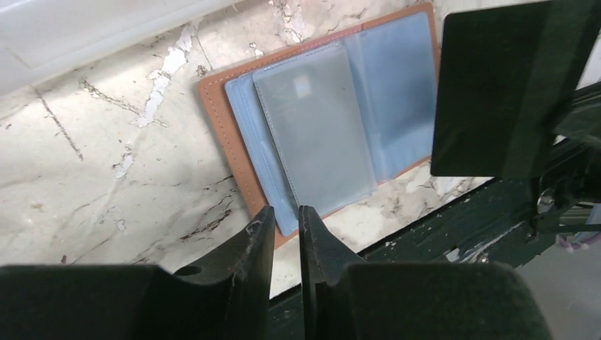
> Along the gripper's axis, how far is the card holder @ (x=376, y=124) ahead of the jaws?
A: 0.072 metres B: 0.044 metres
A
> Which side would I find the card holder @ (x=376, y=124) on relative to my fingers, left or right?
A: left B: right
B
